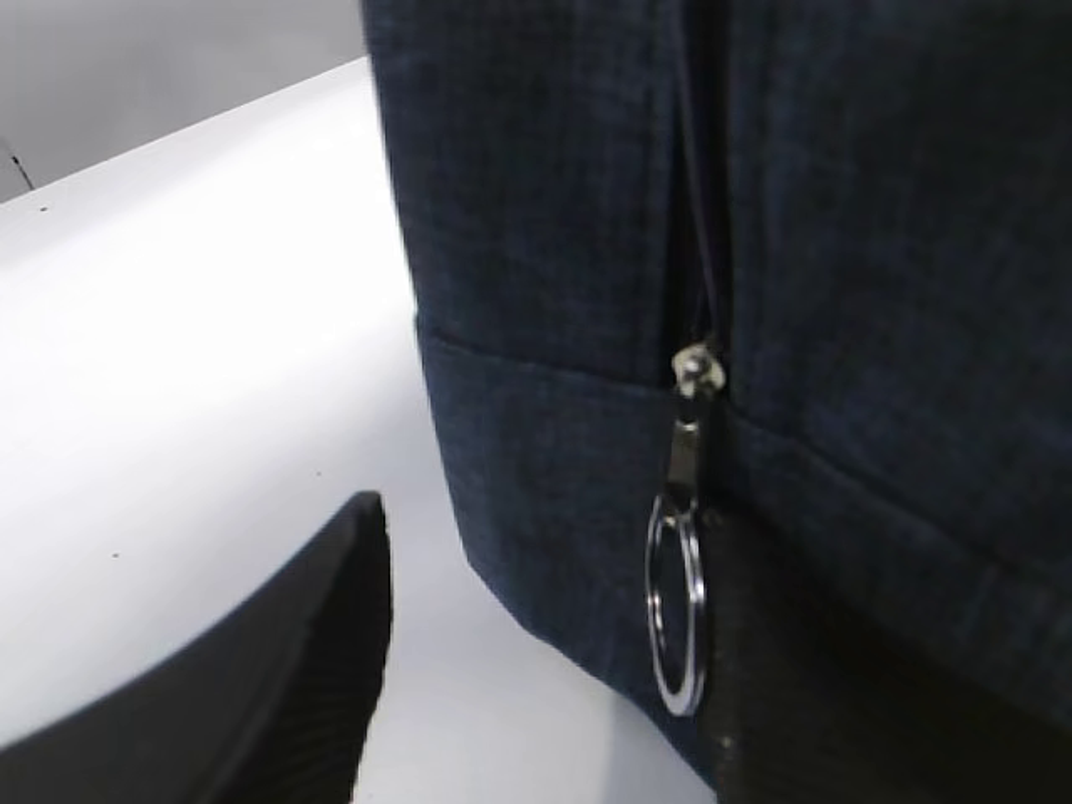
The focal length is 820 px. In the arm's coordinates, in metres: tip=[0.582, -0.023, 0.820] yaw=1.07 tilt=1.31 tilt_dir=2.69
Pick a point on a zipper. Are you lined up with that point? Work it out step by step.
Zipper: pixel (697, 364)
Where the gripper would land if lowered straight down: (590, 786)
Error right in the image: about 0.025 m
Error up in the image: about 0.001 m
Image right, in the arm's axes = (cos(yaw), sin(yaw)) = (cos(1.07), sin(1.07)) = (0.480, 0.877)
Image up, in the arm's axes = (-sin(yaw), cos(yaw)) = (-0.877, 0.480)
Move = error right * image right + error up * image up = 0.025 * (0.480, 0.877) + 0.001 * (-0.877, 0.480) = (0.011, 0.022) m
New position = tip + move = (0.582, -0.023) + (0.011, 0.022) = (0.593, -0.001) m
Distance to move = sqrt(0.011^2 + 0.022^2) = 0.025 m
Lined up (within 0.02 m)? 0.025 >= 0.02, so no
